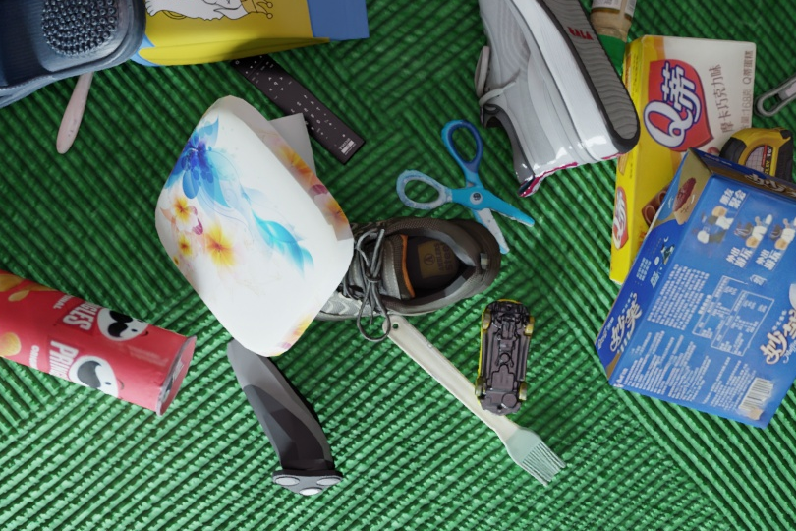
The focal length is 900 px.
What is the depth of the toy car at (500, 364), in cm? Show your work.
Edge pixels: (510, 299), (499, 415)
Physical size across the view: about 10.7 cm
Apparent size = sqrt((510 - 499)^2 + (415 - 299)^2) = 117 px
Distance from the camera = focal length * physical size / apparent size = 900 * 10.7 / 117 = 82.3 cm
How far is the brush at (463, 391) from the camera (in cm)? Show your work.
Edge pixels: (391, 315), (554, 476)
Physical size across the view: about 21.4 cm
Apparent size = sqrt((554 - 391)^2 + (476 - 315)^2) = 229 px
Distance from the camera = focal length * physical size / apparent size = 900 * 21.4 / 229 = 84.1 cm
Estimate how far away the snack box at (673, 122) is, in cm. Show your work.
Edge pixels: (639, 37), (620, 283)
Physical size across the view: about 22.9 cm
Apparent size = sqrt((639 - 620)^2 + (283 - 37)^2) = 247 px
Distance from the camera = focal length * physical size / apparent size = 900 * 22.9 / 247 = 83.4 cm
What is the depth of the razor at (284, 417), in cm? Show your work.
Edge pixels: (238, 342), (299, 493)
Physical size across the view: about 14.5 cm
Apparent size = sqrt((299 - 238)^2 + (493 - 342)^2) = 163 px
Distance from the camera = focal length * physical size / apparent size = 900 * 14.5 / 163 = 80.1 cm
